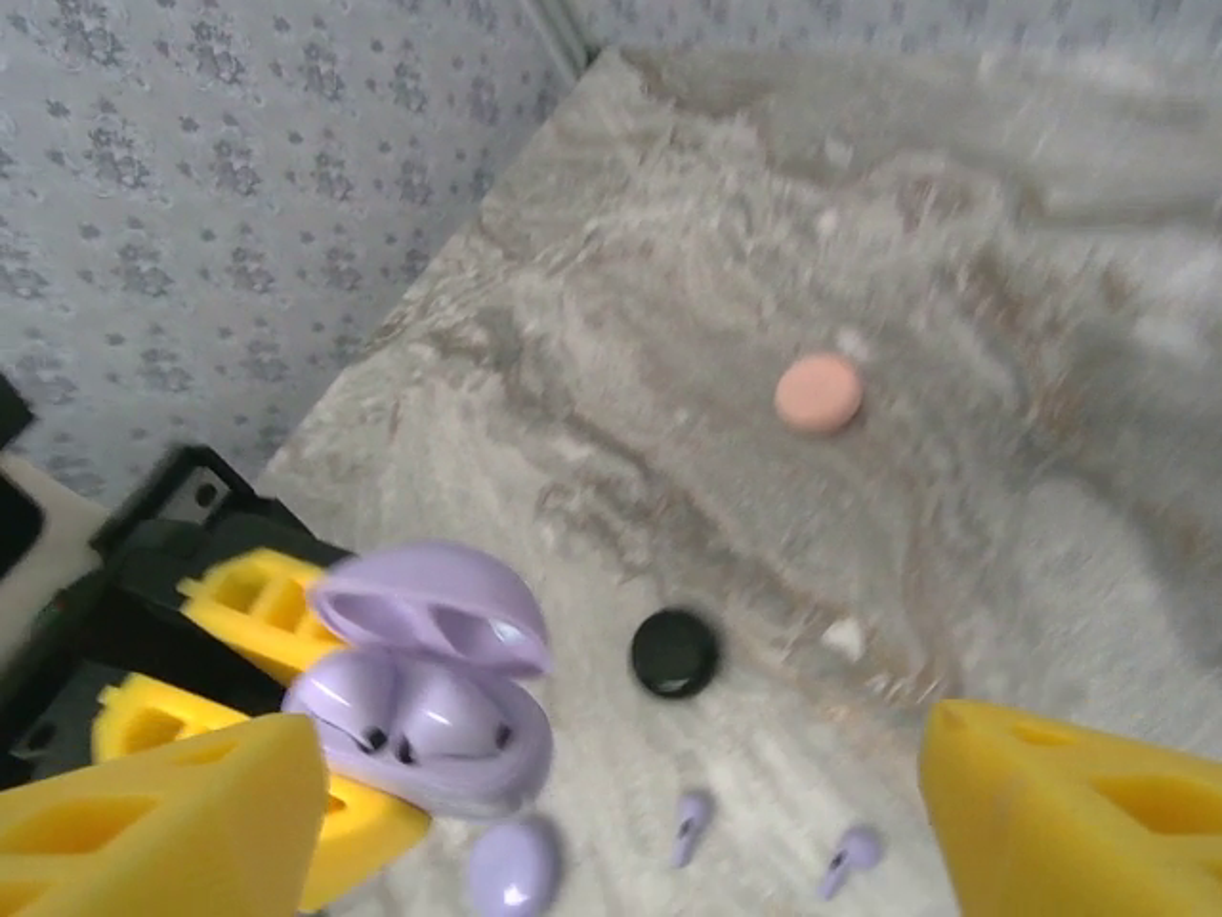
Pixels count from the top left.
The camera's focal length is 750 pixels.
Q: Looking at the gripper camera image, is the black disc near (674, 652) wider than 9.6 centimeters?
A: no
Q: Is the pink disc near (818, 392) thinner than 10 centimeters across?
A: yes
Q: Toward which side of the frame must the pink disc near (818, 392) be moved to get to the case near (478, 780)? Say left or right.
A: left
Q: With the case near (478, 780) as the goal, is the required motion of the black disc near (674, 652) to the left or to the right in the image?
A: left
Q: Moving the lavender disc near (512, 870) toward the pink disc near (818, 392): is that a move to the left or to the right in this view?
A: right
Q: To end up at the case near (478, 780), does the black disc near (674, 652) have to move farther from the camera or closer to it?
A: closer
